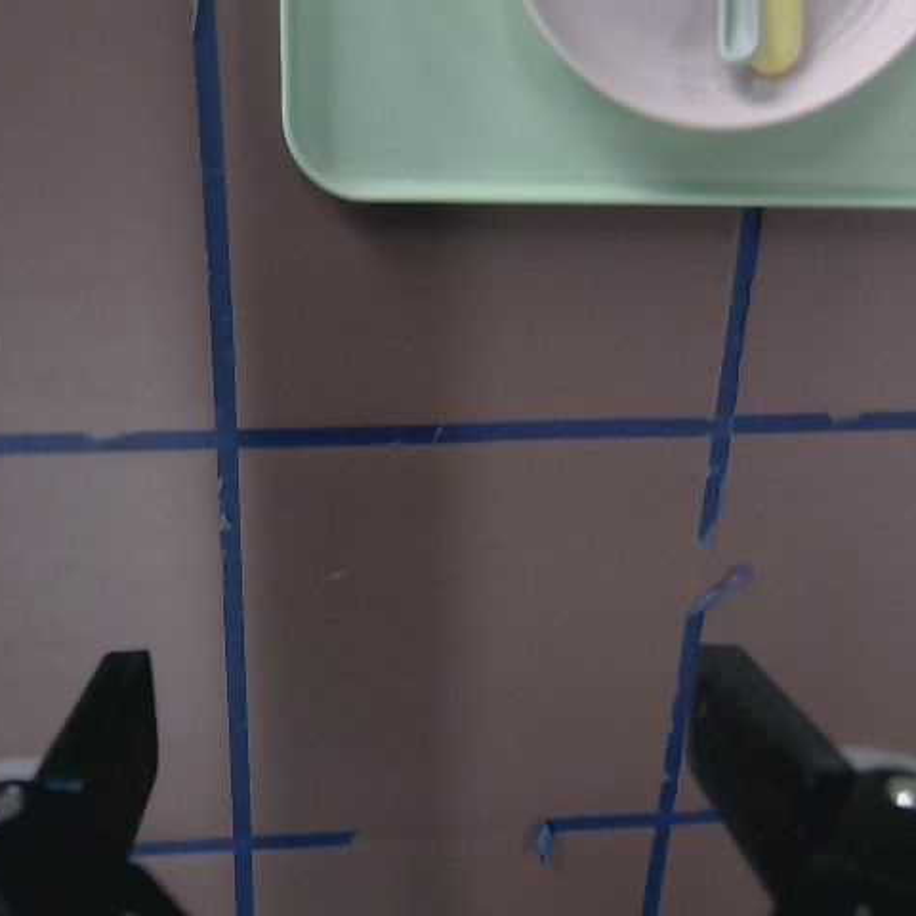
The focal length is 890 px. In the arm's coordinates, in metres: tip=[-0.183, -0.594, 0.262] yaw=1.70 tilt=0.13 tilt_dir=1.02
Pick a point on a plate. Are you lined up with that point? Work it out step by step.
Plate: pixel (647, 52)
Spot straight below the gripper: (333, 377)
Offset right in the picture ≈ 0.135 m
Offset up in the picture ≈ 0.135 m
Picture right, in the arm's axes = (cos(yaw), sin(yaw)) = (cos(1.70), sin(1.70)) = (-0.129, 0.992)
Picture up, in the arm's axes = (-sin(yaw), cos(yaw)) = (-0.992, -0.129)
Move = offset right × picture right + offset up × picture up = 0.135 × (-0.129, 0.992) + 0.135 × (-0.992, -0.129) = (-0.151, 0.117) m
New position = tip + move = (-0.183, -0.594) + (-0.151, 0.117) = (-0.334, -0.477) m
Distance to move = √((-0.151)² + 0.117²) = 0.191 m
Lined up (within 0.02 m)? 0.191 ≥ 0.02, so no
